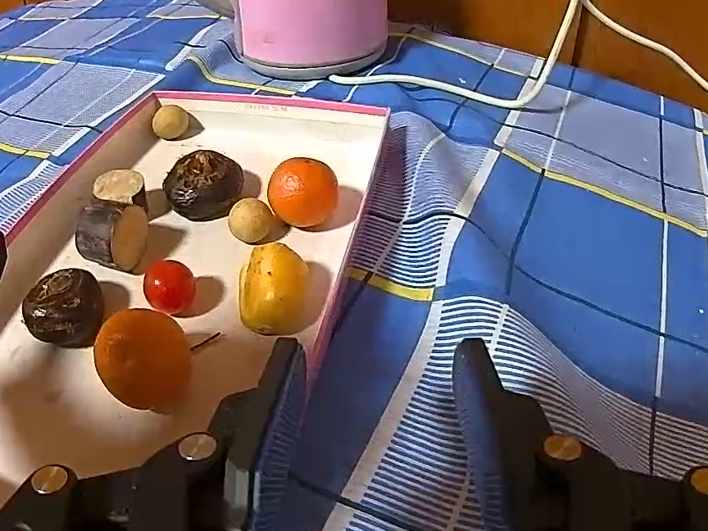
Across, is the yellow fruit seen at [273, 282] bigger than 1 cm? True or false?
true

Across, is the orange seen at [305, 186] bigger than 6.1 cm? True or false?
false

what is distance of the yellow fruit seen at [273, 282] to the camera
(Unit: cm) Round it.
22 cm

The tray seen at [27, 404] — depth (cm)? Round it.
18 cm

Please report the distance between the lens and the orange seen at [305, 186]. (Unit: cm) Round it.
27 cm

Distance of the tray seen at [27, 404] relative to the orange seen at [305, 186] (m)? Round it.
0.18 m

